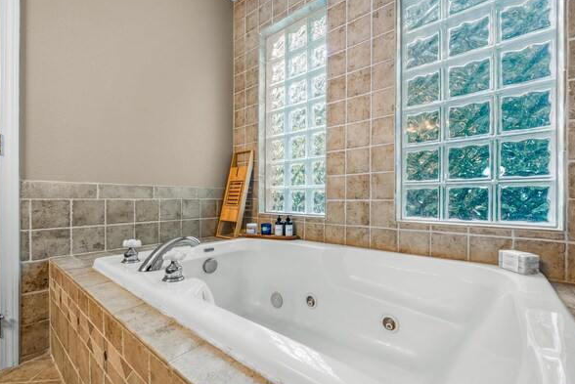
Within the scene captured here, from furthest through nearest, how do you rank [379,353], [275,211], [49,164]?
[275,211] > [49,164] > [379,353]

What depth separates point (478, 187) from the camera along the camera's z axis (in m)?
1.24

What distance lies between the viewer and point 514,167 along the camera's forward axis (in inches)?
45.6

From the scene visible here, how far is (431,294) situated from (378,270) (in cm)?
24

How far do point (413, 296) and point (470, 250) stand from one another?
355 millimetres

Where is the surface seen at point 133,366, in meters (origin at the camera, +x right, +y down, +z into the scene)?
(-0.36, 0.41, 0.61)

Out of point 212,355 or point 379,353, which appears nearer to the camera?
point 212,355

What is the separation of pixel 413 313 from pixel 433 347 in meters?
0.13

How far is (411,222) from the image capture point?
1.34 m

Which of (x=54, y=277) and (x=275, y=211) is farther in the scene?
(x=275, y=211)

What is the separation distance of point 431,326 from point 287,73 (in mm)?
1889

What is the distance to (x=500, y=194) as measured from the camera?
1.19m

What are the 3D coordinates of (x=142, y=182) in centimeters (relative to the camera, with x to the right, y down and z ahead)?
(-94, -6, 171)

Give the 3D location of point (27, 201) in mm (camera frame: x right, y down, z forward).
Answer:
(-1263, 48, 1295)

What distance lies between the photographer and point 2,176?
1.23 m

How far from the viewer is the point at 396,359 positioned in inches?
41.8

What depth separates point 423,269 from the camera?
1144 mm

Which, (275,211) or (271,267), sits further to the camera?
(275,211)

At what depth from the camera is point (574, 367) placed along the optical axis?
398mm

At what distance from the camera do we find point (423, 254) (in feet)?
4.26

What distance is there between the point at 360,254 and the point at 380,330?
1.18ft

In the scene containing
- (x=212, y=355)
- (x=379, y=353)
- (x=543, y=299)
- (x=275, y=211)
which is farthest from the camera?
(x=275, y=211)

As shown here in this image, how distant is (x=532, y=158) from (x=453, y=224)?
1.39ft
